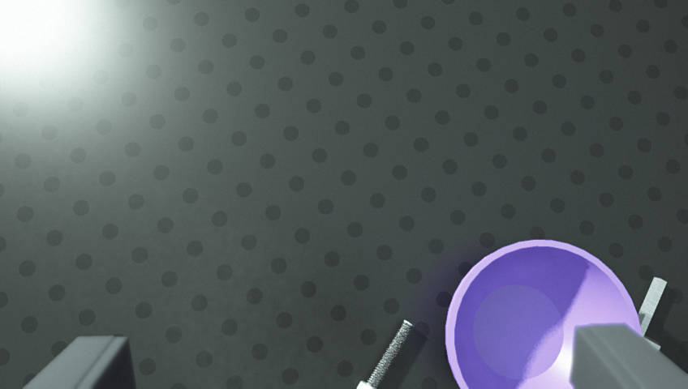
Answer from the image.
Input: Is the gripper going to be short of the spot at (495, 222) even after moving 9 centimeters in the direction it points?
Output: yes
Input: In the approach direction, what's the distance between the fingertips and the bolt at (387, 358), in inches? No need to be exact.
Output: about 6 inches
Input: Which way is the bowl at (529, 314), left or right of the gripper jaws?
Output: right
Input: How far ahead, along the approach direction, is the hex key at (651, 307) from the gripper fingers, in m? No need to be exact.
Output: about 0.17 meters
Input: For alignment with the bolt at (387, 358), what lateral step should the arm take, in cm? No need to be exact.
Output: right by 2 centimeters
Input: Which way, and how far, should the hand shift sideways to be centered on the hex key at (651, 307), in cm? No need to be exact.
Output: right by 16 centimeters
